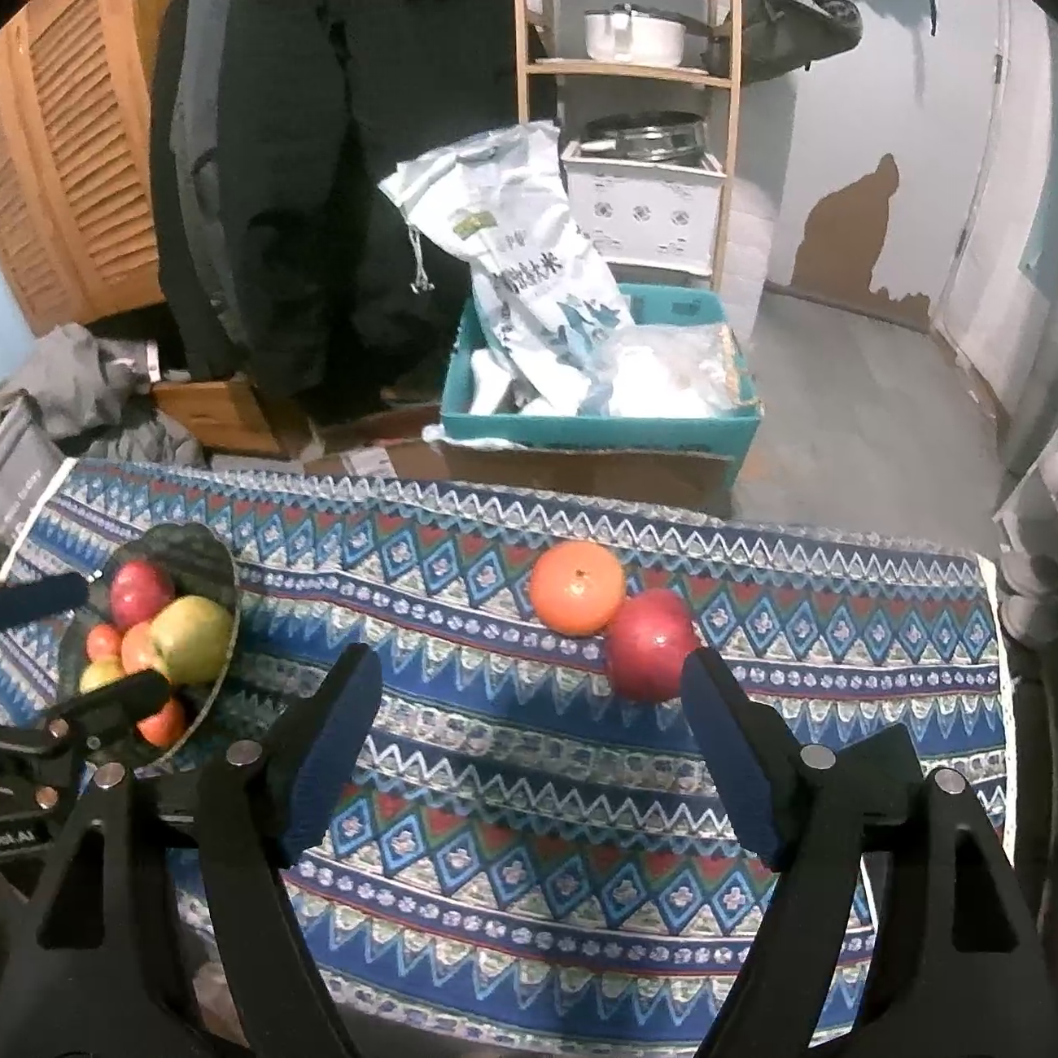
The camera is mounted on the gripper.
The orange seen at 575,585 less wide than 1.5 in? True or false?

False

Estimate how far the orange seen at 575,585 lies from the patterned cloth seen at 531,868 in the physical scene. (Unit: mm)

189 mm

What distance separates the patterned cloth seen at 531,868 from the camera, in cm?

26.3 cm

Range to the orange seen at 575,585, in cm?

32.3 cm

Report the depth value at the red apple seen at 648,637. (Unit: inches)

11.3 in

